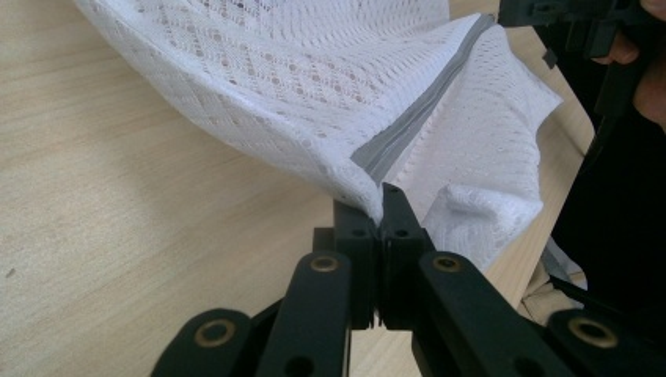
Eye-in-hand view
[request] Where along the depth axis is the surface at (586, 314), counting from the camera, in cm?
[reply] Roughly 5.8 cm.
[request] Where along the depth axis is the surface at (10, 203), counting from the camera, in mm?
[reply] That's 102 mm.
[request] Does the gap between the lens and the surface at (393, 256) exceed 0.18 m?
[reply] no
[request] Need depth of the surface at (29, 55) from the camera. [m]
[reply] Its depth is about 0.117 m.
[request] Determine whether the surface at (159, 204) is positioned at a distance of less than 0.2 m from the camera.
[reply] yes
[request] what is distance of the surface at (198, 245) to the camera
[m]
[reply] Roughly 0.128 m from the viewpoint.
